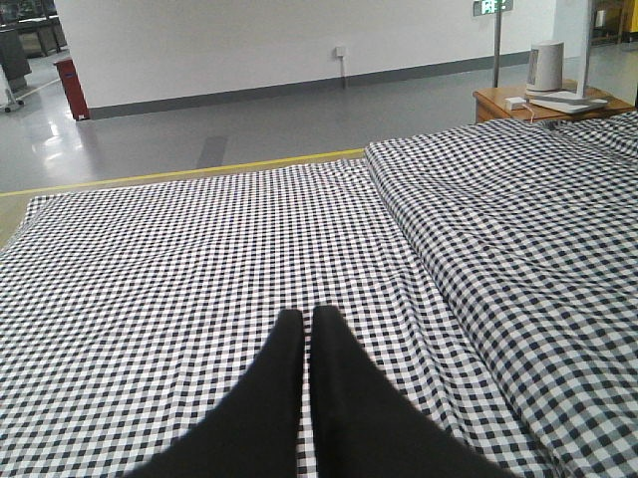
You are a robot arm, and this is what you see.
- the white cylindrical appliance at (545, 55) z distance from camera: 178.8 centimeters
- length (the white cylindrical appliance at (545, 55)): 17.4 centimeters
